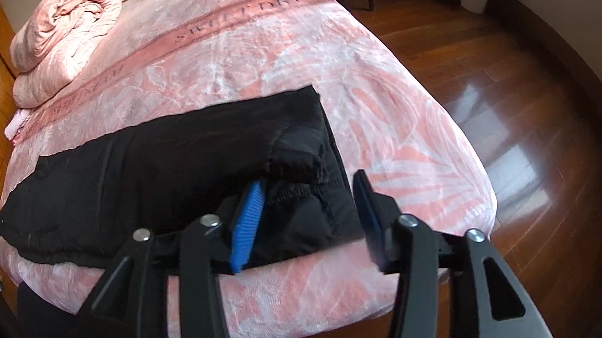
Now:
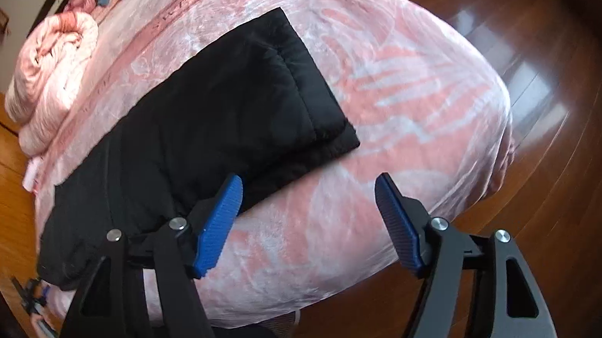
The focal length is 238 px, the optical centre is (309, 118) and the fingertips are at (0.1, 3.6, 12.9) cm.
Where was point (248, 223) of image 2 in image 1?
[248, 279]
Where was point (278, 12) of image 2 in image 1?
[311, 90]
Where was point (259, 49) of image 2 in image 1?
[286, 122]
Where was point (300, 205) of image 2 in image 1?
[299, 275]
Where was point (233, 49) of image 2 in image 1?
[263, 109]
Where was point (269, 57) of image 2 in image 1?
[294, 133]
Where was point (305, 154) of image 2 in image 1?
[315, 237]
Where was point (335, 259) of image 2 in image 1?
[318, 321]
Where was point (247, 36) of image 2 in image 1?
[276, 104]
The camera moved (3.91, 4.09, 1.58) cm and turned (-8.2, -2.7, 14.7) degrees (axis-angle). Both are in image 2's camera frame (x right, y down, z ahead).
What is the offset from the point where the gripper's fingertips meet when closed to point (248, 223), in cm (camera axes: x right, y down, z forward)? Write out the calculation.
In image 1: (248, 279)
Lens distortion: large, but it mostly cancels out here
With the camera's turn undone = (248, 279) rotated by (8.2, 2.7, -14.7) degrees = (299, 240)
Disparity in x = 299 - 248 = 51 px
Pixels from centre = 299 - 309 = -10 px
Depth = (focal length × move right - pixels from centre × move ahead) / disparity = (238 × 3.91 - (-10) × 1.58) / 51 = (930.58 - (-15.8)) / 51 = 946.38 / 51 = 18.6 cm
Right of the camera ≈ -5.3 cm
Down from the camera ≈ 9.1 cm
Offset = (right, down, depth) - fingertips = (-5.3, 9.1, 18.6) - (0.1, 3.6, 12.9) = (-5.4, 5.5, 5.7) cm
Would the fingertips close on that exact spot? no
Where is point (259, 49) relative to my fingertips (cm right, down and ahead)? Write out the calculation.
In image 1: (286, 122)
Lens distortion: small
With the camera's turn undone = (286, 122) rotated by (8.2, 2.7, -14.7) degrees = (294, 93)
Disparity in y = 93 - 49 = 44 px
Pixels from centre = 93 - 118 = -25 px
Depth = (focal length × move down - pixels from centre × move ahead) / disparity = (238 × 4.09 - (-25) × 1.58) / 44 = (973.42 - (-39.5)) / 44 = 1012.92 / 44 = 23.0 cm
Right of the camera ≈ -5.1 cm
Down from the camera ≈ -7.0 cm
Offset = (right, down, depth) - fingertips = (-5.1, -7.0, 23.0) - (0.1, 3.6, 12.9) = (-5.2, -10.6, 10.1) cm
Would the fingertips close on that exact spot? no
